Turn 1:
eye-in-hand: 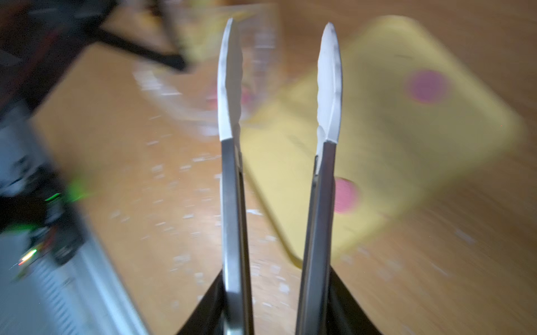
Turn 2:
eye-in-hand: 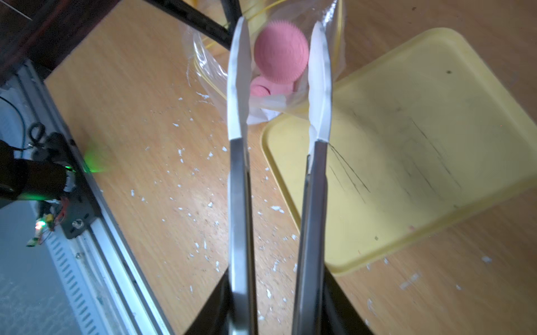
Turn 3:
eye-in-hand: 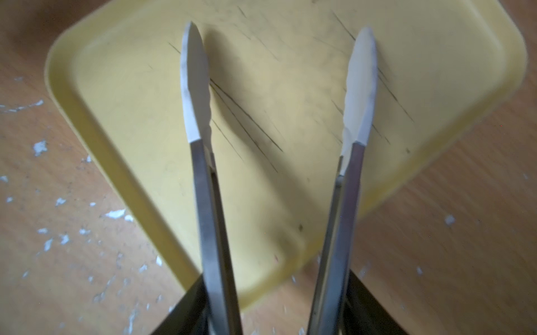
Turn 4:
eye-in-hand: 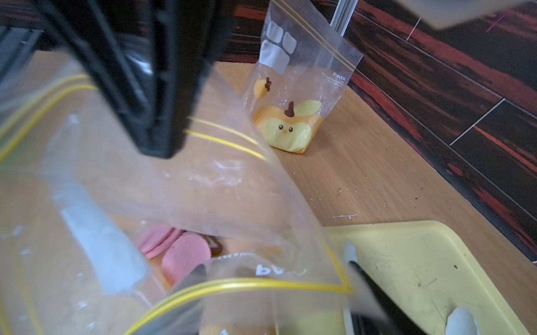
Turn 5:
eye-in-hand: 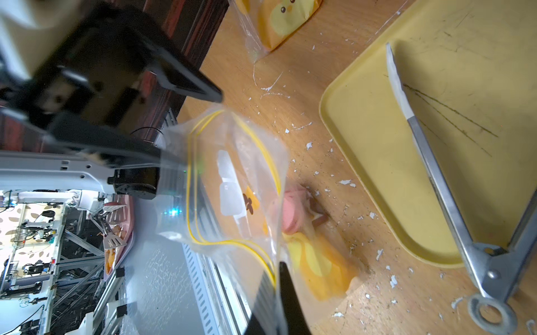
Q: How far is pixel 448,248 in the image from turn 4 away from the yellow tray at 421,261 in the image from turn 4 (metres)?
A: around 0.065 m
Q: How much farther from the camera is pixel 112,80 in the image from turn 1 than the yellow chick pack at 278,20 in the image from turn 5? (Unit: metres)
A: 0.076 m
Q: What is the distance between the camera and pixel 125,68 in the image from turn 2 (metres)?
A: around 0.384 m
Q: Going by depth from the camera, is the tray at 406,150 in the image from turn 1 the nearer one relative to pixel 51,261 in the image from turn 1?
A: yes
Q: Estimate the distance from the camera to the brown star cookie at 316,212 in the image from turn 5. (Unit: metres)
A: around 0.244 m
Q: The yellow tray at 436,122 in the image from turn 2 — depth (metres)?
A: around 0.250 m
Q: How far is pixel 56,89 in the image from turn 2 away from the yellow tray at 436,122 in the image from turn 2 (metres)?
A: around 0.721 m
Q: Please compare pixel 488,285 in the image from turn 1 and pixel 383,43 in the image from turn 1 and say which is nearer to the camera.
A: pixel 488,285 in the image from turn 1
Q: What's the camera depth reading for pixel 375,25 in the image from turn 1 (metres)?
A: around 0.279 m
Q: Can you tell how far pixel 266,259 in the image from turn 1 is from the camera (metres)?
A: around 0.258 m
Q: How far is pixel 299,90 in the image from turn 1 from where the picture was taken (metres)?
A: around 0.287 m
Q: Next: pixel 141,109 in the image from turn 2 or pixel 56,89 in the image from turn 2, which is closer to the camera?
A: pixel 141,109 in the image from turn 2
